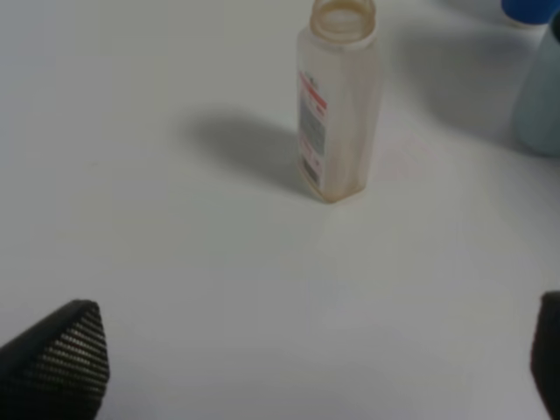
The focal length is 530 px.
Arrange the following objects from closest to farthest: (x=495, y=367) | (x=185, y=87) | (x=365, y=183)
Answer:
(x=495, y=367) → (x=365, y=183) → (x=185, y=87)

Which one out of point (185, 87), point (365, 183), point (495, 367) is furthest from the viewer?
point (185, 87)

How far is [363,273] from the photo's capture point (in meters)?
0.351

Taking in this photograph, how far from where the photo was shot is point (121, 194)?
39.9cm

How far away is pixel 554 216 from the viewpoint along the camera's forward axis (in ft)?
1.239

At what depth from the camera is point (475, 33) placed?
0.516m

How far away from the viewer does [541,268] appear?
351mm

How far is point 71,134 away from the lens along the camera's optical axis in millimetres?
441

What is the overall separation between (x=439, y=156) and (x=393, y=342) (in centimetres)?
16.4

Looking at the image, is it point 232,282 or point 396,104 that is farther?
point 396,104

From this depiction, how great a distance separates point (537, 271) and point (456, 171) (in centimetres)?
9.5

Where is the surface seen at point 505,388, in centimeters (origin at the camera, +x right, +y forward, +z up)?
(12.7, 30.2, -10.2)

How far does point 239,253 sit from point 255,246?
1.3cm

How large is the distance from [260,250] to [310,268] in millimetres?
37

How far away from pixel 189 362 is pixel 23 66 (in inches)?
13.54

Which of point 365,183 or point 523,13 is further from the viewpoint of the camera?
point 523,13

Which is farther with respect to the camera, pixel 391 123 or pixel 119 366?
pixel 391 123

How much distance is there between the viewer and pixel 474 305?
0.335 meters

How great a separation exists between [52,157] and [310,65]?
0.773ft

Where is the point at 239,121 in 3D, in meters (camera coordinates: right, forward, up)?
(-0.034, 0.447, 0.072)

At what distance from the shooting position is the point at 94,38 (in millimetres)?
525

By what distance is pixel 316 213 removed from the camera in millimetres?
384

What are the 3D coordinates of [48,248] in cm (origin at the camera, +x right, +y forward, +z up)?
(-15.9, 36.9, -2.9)
